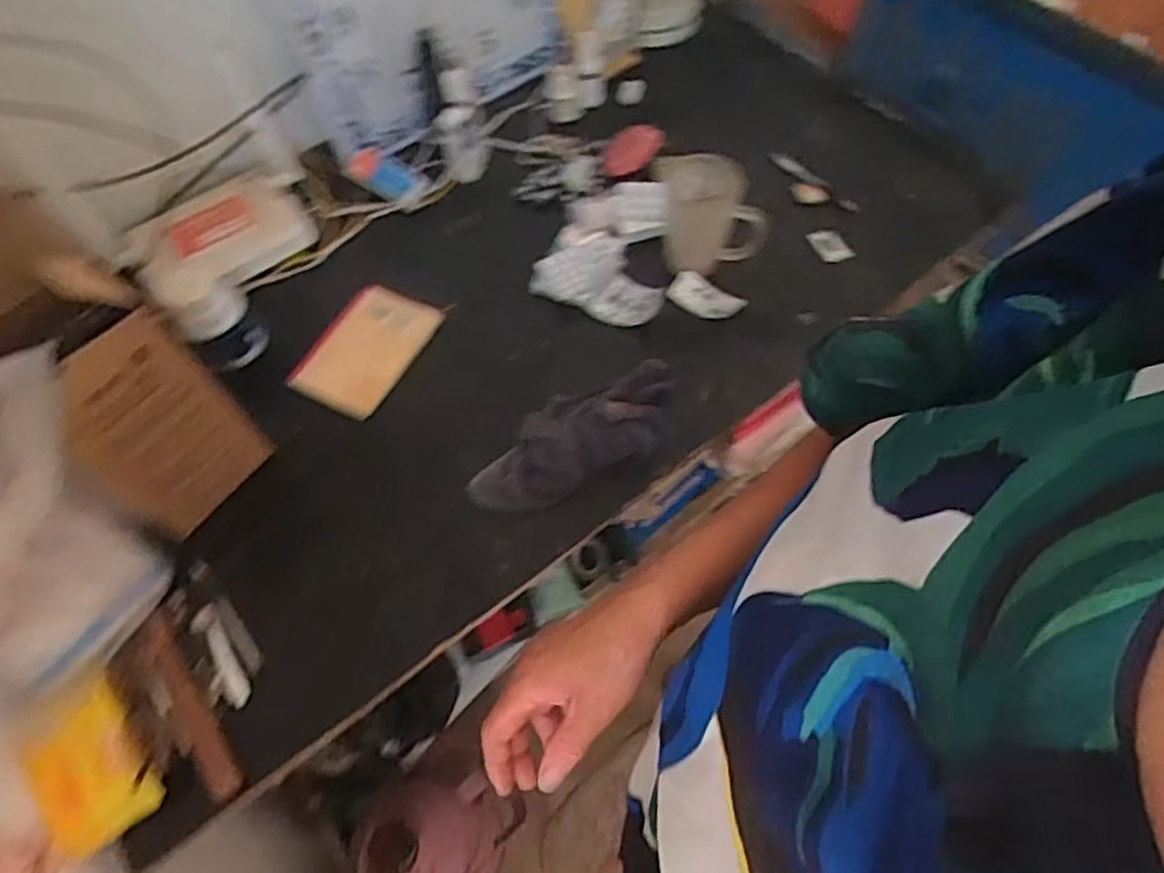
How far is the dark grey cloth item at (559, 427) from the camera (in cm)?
73.7
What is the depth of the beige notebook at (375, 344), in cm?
82.7
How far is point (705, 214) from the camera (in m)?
0.775
